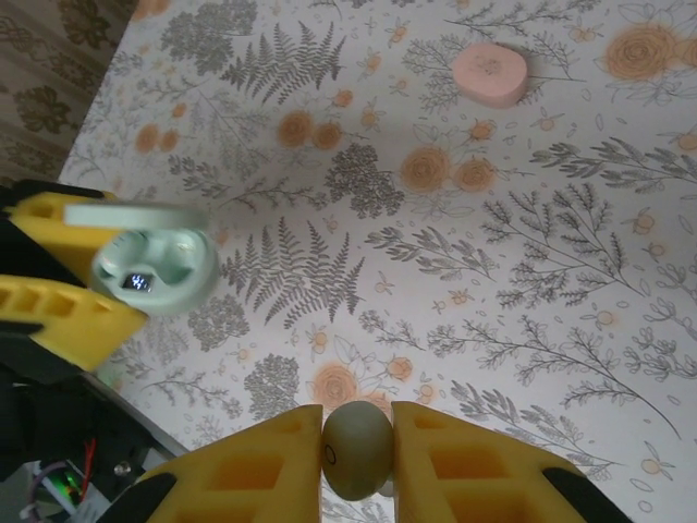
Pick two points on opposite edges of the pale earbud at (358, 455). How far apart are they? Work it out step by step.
Real size: about 1.9 cm
Endpoints: (358, 400), (358, 500)
Apparent size = 500 - 400 = 100 px
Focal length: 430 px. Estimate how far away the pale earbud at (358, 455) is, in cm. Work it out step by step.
Depth = focal length * real size / apparent size = 430 * 1.9 / 100 = 8.2 cm
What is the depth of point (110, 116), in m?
0.562
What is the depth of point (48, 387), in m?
0.413
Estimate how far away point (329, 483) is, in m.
0.088
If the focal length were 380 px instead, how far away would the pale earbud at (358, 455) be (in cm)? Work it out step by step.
Depth = focal length * real size / apparent size = 380 * 1.9 / 100 = 7.2 cm
